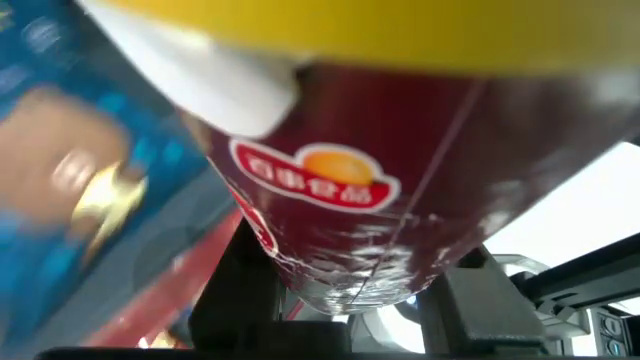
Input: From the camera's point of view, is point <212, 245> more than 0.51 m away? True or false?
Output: False
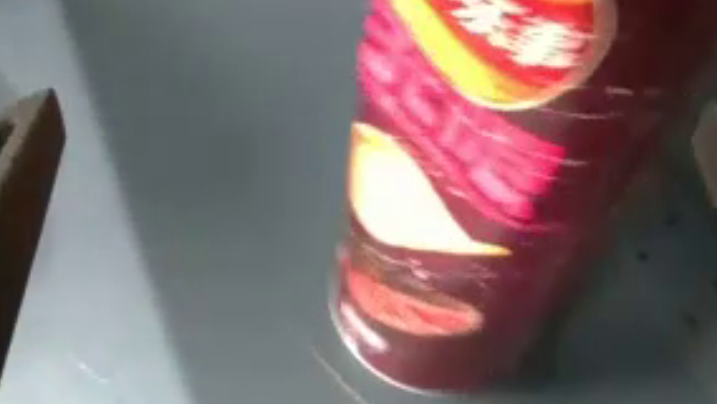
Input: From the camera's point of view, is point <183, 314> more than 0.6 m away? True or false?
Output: False
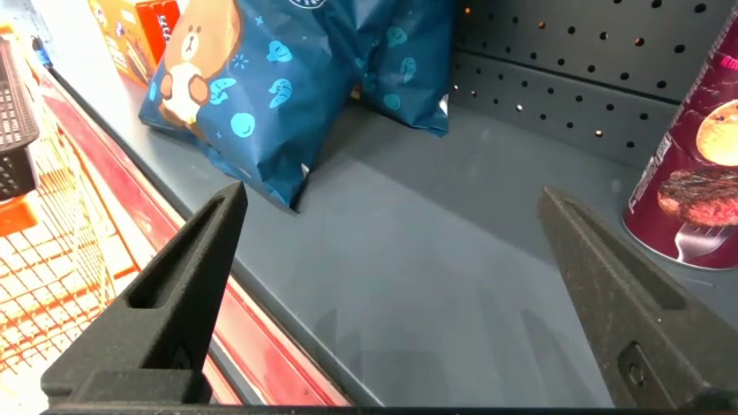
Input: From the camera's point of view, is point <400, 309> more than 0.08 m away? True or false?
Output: True
